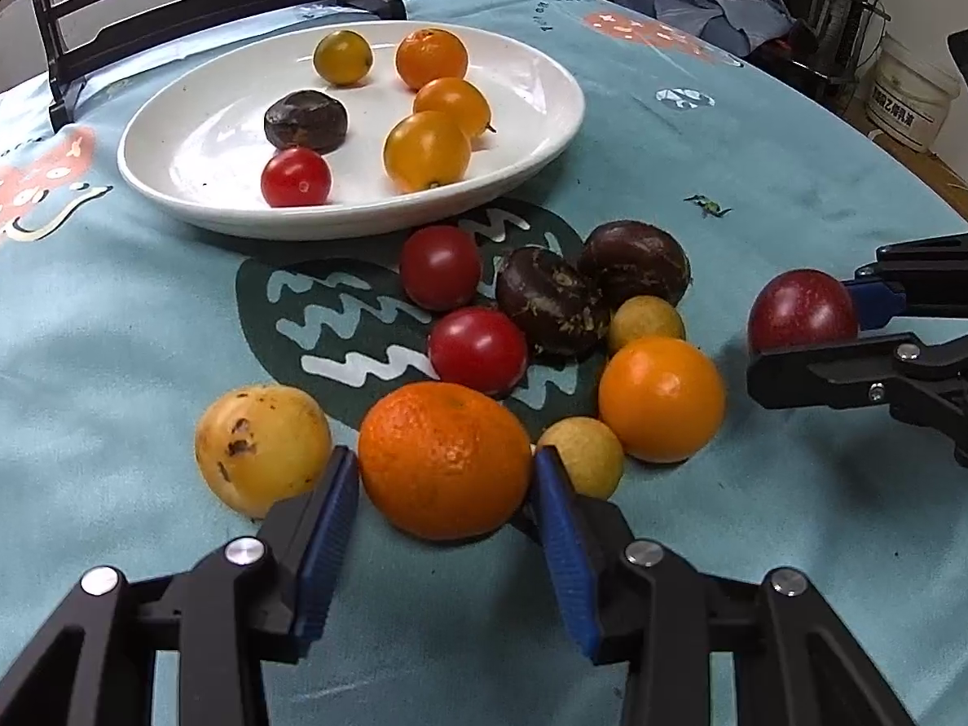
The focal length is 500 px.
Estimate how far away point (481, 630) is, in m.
0.112
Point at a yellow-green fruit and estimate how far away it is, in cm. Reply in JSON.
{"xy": [263, 443], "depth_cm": 11.4}
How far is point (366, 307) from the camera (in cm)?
17.6
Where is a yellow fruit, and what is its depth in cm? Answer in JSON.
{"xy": [644, 314], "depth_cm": 15.6}
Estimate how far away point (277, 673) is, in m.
0.101
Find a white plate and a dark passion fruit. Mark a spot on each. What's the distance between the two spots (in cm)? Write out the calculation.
White plate: at (195, 149), depth ≈ 25.1 cm
Dark passion fruit: at (553, 303), depth ≈ 15.4 cm
Gap across the image ≈ 20.1 cm
Depth gap = 25.1 − 15.4 = 9.7 cm
Distance = √(gap across the image² + depth gap²) = √(20.1² + 9.7²) = 22.3 cm
